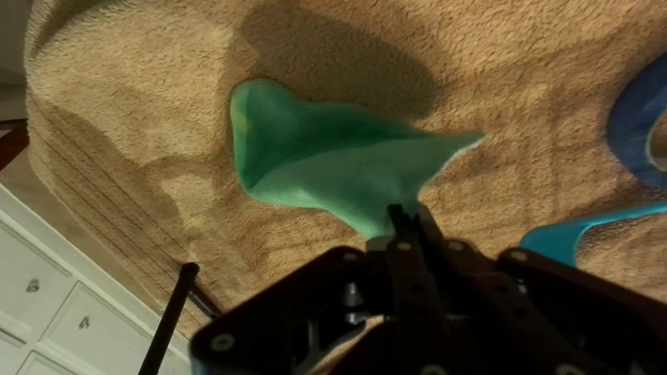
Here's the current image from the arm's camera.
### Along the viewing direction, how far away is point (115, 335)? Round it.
168 cm

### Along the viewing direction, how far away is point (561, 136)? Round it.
29 cm

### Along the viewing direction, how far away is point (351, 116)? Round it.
26 cm

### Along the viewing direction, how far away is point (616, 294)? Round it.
10 cm

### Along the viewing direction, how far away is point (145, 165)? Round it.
31 cm

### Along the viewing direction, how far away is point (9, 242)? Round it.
136 cm

